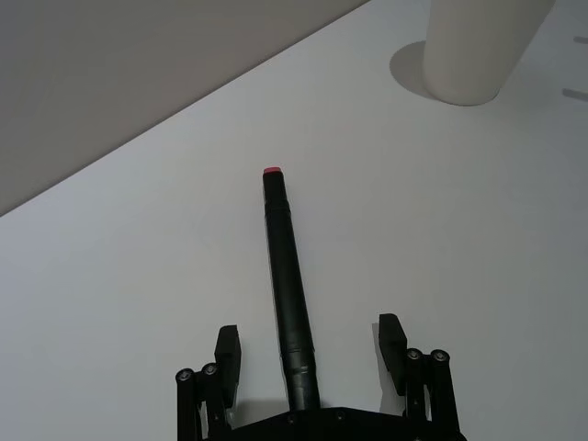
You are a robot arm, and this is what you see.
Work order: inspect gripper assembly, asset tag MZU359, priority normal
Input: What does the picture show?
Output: It shows a black gripper reaching over a slim black object with a red tip on a white surface.
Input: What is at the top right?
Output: It is a plain off-white object with a rounded base, possibly a cup, only partly in view.
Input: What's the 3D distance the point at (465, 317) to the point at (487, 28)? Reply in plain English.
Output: Straight line: 18.0 centimetres.
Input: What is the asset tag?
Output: The asset tag is MZU359.
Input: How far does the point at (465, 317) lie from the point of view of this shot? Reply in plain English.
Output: Approximately 18.5 centimetres.
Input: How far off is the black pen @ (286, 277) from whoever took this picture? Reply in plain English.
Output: Looks like 18.3 centimetres.
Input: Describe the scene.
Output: A slim black stick-like object with a red tip lies on a plain white surface, between the two black fingers of a gripper. A pale, round-based object stands near the top right corner. A grey area fills the upper left beyond the surface's edge.
